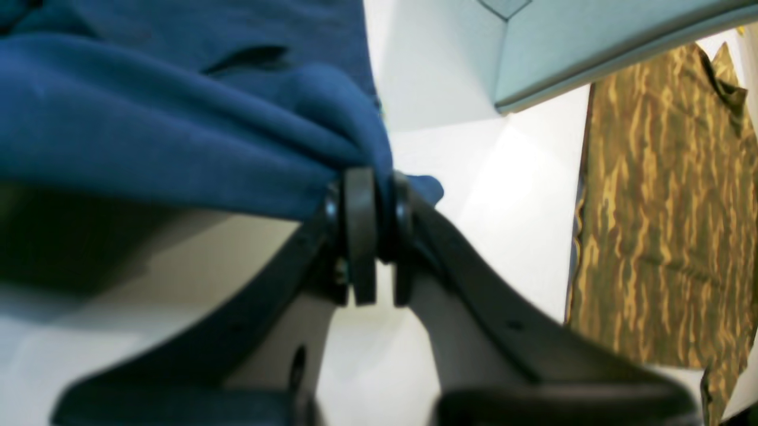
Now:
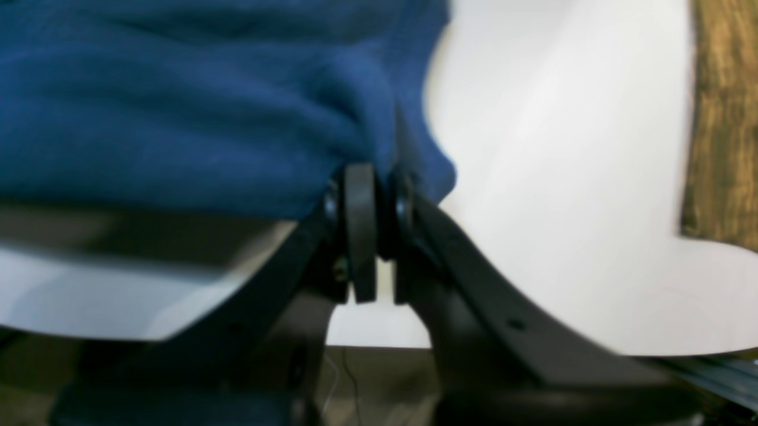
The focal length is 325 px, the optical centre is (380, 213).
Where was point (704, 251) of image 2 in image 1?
hidden
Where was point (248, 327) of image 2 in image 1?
on the gripper
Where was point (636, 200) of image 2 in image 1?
hidden
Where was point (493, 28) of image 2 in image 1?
hidden
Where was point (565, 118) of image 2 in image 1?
hidden
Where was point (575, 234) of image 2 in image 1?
hidden
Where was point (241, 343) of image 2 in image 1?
on the gripper
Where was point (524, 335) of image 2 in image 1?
on the gripper
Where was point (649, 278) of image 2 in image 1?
hidden
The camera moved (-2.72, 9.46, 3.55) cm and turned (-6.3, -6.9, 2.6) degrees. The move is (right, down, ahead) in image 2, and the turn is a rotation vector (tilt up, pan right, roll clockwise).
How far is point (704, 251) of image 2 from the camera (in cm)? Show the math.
Same point in image 1: hidden, so can't triangulate
Estimated depth ≈ 33.6 cm
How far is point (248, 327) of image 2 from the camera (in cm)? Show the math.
Same point in image 1: it moves with the camera, so can't triangulate
Estimated depth ≈ 5.7 cm
